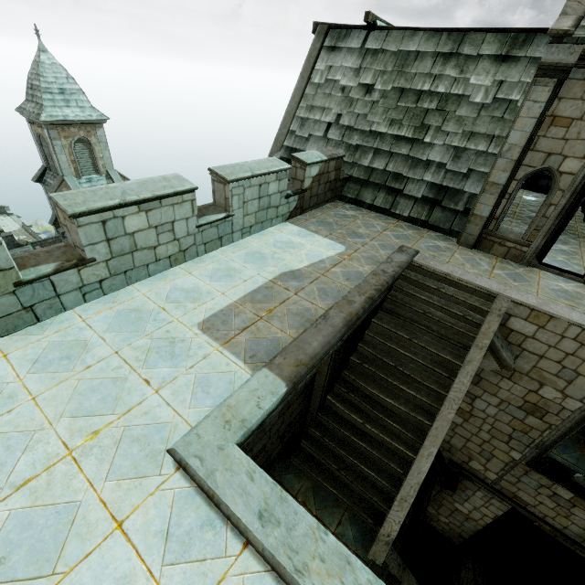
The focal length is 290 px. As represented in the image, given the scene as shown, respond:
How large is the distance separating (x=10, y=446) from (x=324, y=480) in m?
5.64

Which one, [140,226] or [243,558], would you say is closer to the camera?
[243,558]

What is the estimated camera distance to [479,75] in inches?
372

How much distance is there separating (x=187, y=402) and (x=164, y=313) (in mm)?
1958

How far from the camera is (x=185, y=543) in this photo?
2.78 m

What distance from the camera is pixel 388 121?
35.2 feet

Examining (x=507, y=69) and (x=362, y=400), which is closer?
(x=362, y=400)

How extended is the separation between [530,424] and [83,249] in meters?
11.2

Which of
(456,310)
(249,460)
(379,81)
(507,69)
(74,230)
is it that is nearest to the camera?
(249,460)

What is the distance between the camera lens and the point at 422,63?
33.8 feet

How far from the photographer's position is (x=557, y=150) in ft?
22.9

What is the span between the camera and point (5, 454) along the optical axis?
127 inches

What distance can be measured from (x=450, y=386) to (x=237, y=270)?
5.58m

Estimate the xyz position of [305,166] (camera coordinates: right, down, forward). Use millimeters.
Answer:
(405, -3837, 8930)

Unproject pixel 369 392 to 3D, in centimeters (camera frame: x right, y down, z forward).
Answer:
(187, 242, 707)

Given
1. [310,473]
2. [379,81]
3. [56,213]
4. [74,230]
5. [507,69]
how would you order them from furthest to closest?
1. [56,213]
2. [379,81]
3. [507,69]
4. [310,473]
5. [74,230]

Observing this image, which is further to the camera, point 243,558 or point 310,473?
point 310,473

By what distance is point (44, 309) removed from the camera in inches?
189

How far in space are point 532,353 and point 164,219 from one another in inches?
352

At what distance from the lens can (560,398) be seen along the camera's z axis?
23.3 feet

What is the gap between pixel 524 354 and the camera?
719 centimetres

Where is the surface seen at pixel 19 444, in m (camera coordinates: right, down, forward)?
(-3.11, 1.73, 3.33)

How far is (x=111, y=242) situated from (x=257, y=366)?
3.43 metres
